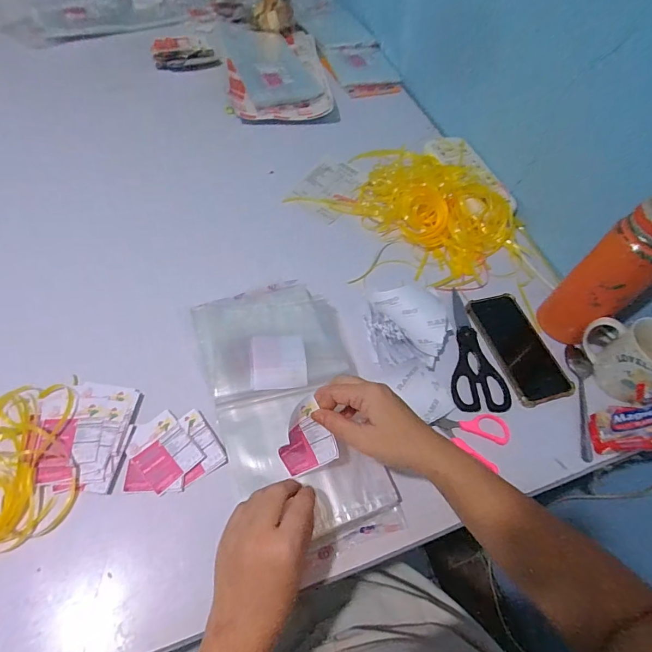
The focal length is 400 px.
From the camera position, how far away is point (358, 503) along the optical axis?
0.41 metres

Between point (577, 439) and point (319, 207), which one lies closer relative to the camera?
point (577, 439)

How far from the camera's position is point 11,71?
763mm

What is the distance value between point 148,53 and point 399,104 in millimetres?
564

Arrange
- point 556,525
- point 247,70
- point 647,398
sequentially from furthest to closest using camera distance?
1. point 247,70
2. point 647,398
3. point 556,525

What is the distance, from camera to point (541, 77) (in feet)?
2.11

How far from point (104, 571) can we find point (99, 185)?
595 mm

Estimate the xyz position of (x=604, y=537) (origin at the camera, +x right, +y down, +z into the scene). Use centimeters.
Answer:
(48.3, 36.7, 69.8)

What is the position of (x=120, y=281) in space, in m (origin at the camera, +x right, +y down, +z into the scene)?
(-0.308, -0.067, 0.603)

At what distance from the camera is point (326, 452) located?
0.41 meters

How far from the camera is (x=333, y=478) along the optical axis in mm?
428

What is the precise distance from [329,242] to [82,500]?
0.47 m

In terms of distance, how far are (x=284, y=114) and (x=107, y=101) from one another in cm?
35.0

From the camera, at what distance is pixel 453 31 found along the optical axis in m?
0.78

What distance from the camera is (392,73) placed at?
949 mm

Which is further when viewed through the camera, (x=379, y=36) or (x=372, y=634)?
(x=379, y=36)

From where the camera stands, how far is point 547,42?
62.0 centimetres

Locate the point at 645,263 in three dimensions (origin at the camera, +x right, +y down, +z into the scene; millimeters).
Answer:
(359, -71, 453)

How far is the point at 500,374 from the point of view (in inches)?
21.00

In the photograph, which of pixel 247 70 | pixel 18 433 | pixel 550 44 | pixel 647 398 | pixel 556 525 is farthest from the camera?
pixel 247 70

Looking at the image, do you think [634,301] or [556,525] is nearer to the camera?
[556,525]

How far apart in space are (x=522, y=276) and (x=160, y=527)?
60.8 centimetres

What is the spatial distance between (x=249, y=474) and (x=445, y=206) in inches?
20.14
